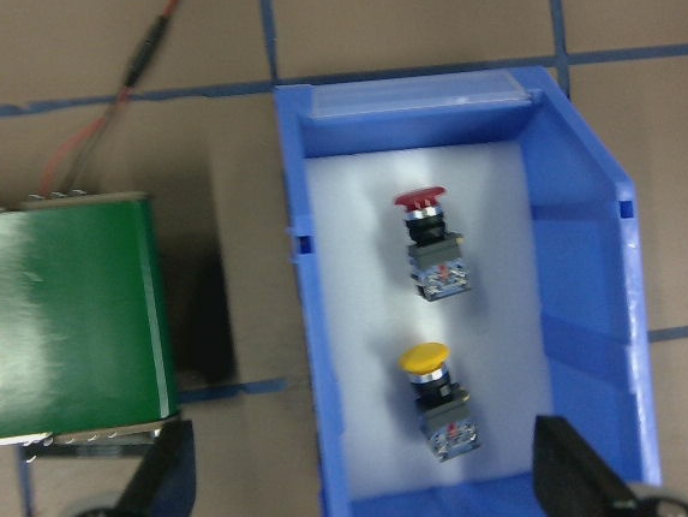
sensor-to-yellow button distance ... 40 cm
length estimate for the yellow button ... 4 cm
